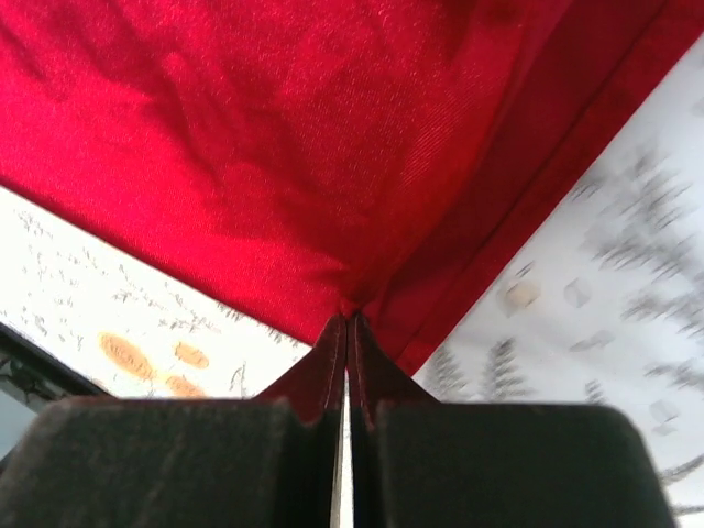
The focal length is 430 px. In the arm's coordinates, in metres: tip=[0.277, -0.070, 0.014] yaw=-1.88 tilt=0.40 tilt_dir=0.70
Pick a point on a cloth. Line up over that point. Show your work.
Cloth: at (331, 144)
Going straight down, the gripper lands at: (353, 314)
Gap right in the picture ~ -0.006 m
Gap up in the picture ~ 0.062 m
Picture right, in the arm's axes = (cos(yaw), sin(yaw)) = (cos(-1.88), sin(-1.88)) = (-0.304, -0.953)
Picture up, in the arm's axes = (-sin(yaw), cos(yaw)) = (0.953, -0.304)
Move = gap right * picture right + gap up * picture up = -0.006 * (-0.304, -0.953) + 0.062 * (0.953, -0.304) = (0.061, -0.013) m
Goal = tip + move = (0.277, -0.070) + (0.061, -0.013) = (0.338, -0.083) m
Distance to move = sqrt(0.061**2 + (-0.013)**2) = 0.062 m
Lined up to begin with (within 0.02 m)? 0.062 >= 0.02, so no
